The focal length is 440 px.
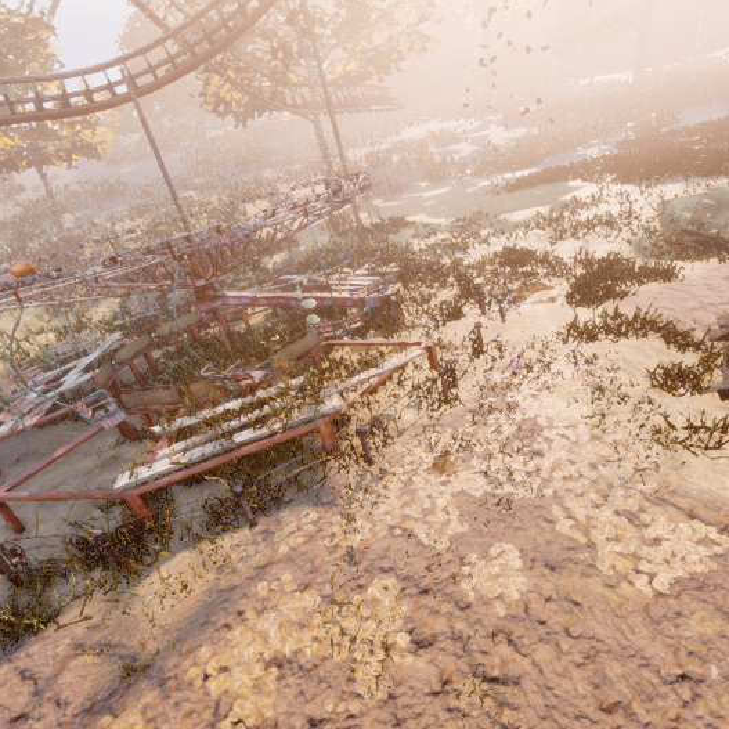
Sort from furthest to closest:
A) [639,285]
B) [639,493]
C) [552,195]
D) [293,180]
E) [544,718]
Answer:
[293,180] > [552,195] > [639,285] > [639,493] > [544,718]

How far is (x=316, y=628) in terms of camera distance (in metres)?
4.95

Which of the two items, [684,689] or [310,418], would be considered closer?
[684,689]

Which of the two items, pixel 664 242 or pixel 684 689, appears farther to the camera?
pixel 664 242

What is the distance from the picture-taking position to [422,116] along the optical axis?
5503 centimetres

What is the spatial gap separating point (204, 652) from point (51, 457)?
597 centimetres

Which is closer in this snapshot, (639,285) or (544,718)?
(544,718)

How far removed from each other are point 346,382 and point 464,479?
2.99 meters

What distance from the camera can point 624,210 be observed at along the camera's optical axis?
15051 millimetres

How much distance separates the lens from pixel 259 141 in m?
62.1

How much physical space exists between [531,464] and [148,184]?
53.4m

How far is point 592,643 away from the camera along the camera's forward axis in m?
4.32

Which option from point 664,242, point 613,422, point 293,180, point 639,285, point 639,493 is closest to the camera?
point 639,493

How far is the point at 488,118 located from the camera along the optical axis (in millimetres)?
49136

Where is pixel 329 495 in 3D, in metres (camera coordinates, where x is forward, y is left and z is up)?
(6.83, 0.52, -2.00)

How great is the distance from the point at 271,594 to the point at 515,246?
1359 cm

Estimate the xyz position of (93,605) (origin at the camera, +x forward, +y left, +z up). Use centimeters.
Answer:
(614, 363, -323)

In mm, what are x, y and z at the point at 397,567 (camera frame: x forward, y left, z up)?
(5392, -409, -2445)

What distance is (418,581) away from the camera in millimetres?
5157

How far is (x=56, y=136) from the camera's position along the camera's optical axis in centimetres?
3294

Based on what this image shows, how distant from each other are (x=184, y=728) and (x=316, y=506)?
285 centimetres

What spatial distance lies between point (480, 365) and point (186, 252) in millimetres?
7757

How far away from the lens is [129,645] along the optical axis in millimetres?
5438
